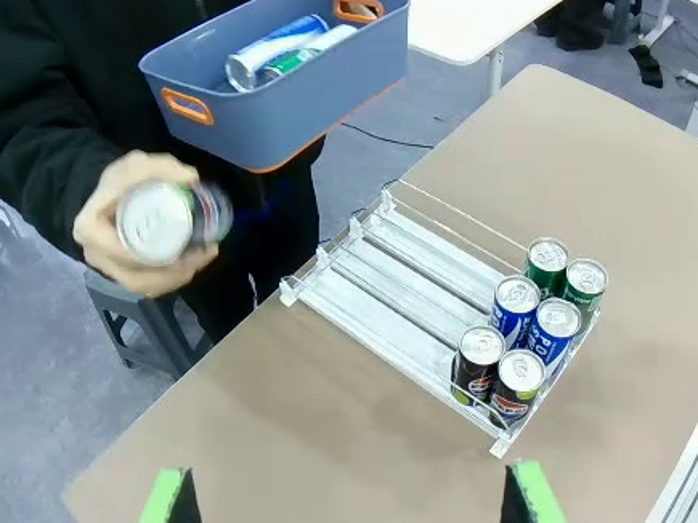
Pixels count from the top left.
Check whether the distance from the camera to the dispenser near (374, 265) exceeds 200 centimeters. Reply YES or NO. NO
How far away from the viewer does the point at (52, 153) sit, in cm? Roughly is fine. Roughly 55 centimeters.
Along the viewing direction, how far away is the point at (551, 101), in cm? Roughly is fine. Estimated at 106 centimeters.
Could you estimate how far the point at (39, 507) is from the camera, in cm? Roughly is fine. Maybe 148 centimeters.
